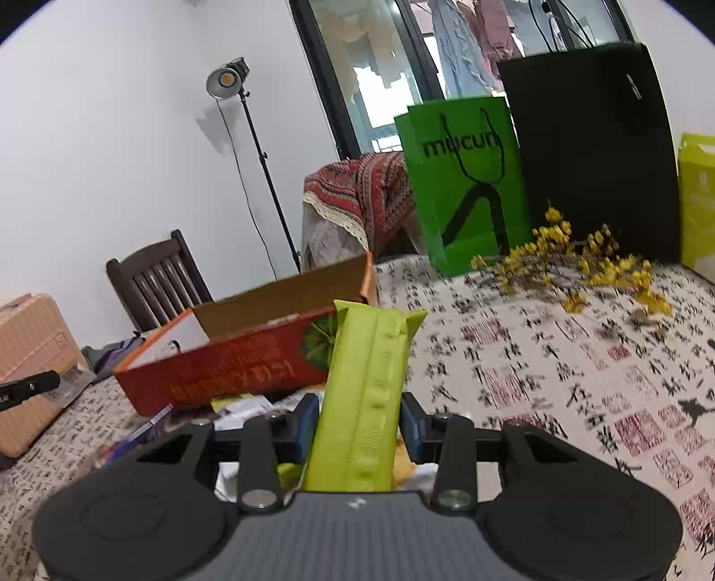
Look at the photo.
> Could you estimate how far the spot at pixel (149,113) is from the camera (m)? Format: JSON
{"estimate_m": 1.010}
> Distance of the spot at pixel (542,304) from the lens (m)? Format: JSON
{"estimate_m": 0.342}
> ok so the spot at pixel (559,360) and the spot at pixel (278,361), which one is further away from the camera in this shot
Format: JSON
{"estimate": "spot at pixel (278,361)"}
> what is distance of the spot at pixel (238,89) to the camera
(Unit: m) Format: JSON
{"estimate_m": 1.269}
